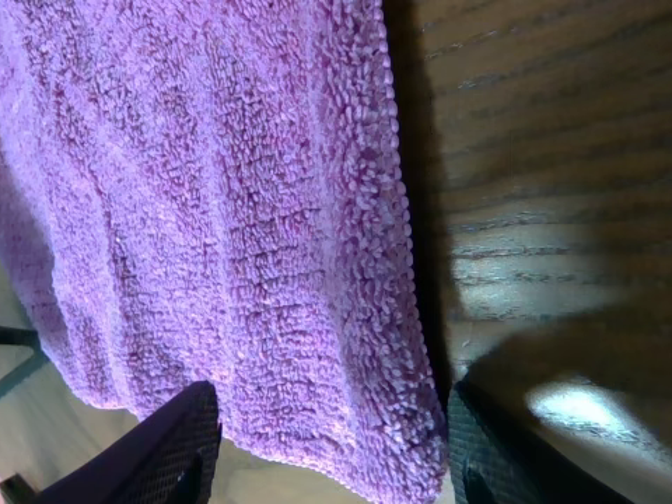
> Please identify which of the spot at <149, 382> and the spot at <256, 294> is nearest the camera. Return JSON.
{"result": "spot at <256, 294>"}
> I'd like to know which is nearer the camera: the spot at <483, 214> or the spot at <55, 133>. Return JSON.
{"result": "spot at <483, 214>"}
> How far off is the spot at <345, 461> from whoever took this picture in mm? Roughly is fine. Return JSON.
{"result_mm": 114}
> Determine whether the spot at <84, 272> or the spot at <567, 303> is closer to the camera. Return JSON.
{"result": "spot at <567, 303>"}
